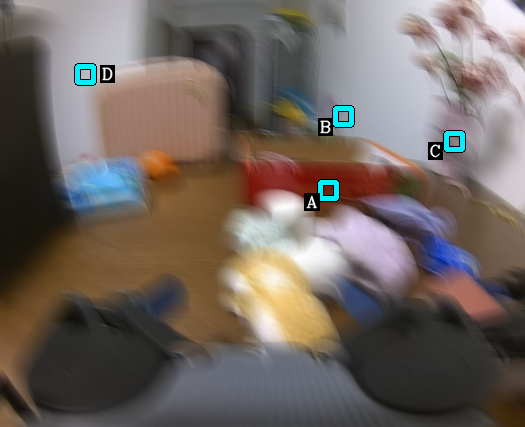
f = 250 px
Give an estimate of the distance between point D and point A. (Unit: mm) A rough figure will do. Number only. 3053
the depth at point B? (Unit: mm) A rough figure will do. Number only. 1861
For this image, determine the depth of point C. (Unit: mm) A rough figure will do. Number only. 512
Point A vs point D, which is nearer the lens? point A
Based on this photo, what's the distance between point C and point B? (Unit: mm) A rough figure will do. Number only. 1505
